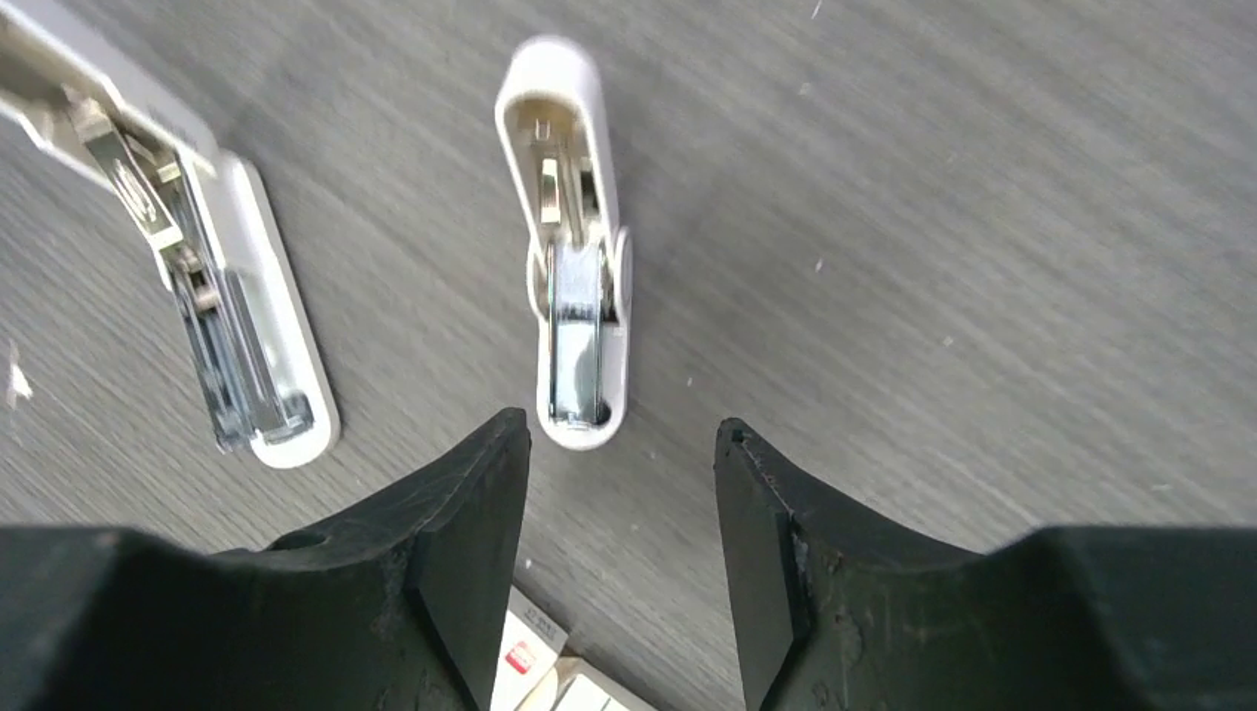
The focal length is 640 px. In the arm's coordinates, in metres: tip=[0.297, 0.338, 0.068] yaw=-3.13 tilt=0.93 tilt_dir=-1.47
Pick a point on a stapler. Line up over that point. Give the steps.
Stapler: pixel (103, 117)
Where the gripper would land: (643, 418)
Error right in the image ≈ -0.141 m
Error up in the image ≈ 0.083 m
Image right, in the arm's axes = (cos(yaw), sin(yaw)) = (cos(-3.13), sin(-3.13)) = (-1.000, -0.012)
Image up, in the arm's axes = (-sin(yaw), cos(yaw)) = (0.012, -1.000)
Move = error right * image right + error up * image up = -0.141 * (-1.000, -0.012) + 0.083 * (0.012, -1.000) = (0.142, -0.081) m
Goal = tip + move = (0.297, 0.338) + (0.142, -0.081) = (0.439, 0.257) m
Distance to move = sqrt(0.142^2 + (-0.081)^2) = 0.163 m
Lined up before moving (within 0.02 m)? 0.163 >= 0.02, so no
